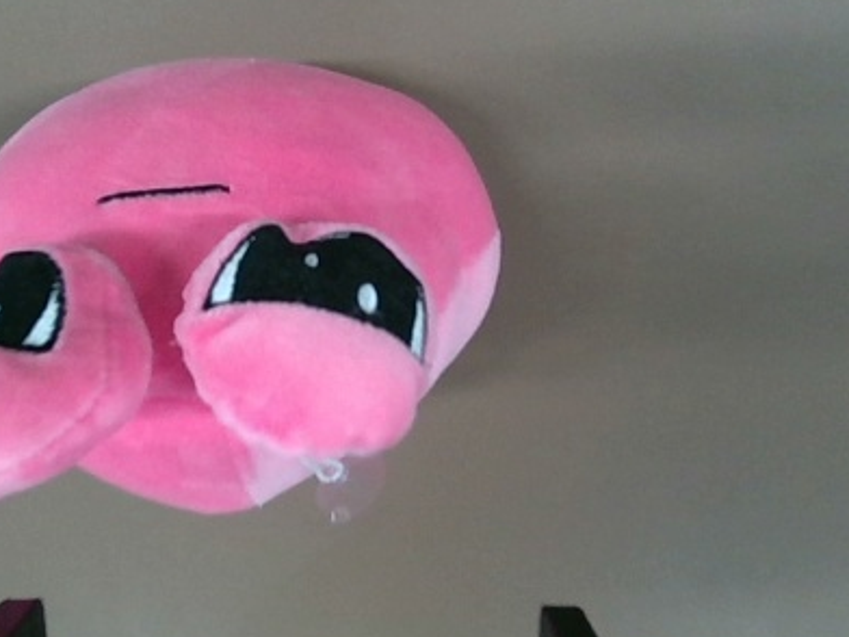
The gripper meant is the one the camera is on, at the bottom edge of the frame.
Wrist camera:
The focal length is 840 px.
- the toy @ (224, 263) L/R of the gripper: left
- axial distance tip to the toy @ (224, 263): 0.9 in
